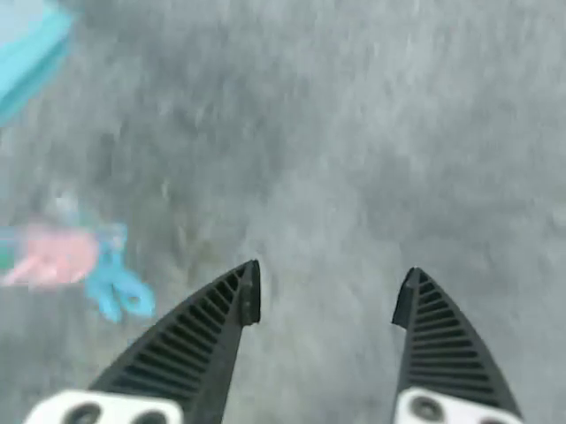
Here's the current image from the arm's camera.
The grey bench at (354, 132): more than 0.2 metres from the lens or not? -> yes
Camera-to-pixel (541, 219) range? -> 0.284 metres
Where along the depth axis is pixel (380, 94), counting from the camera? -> 0.270 metres
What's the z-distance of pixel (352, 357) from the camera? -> 0.272 metres
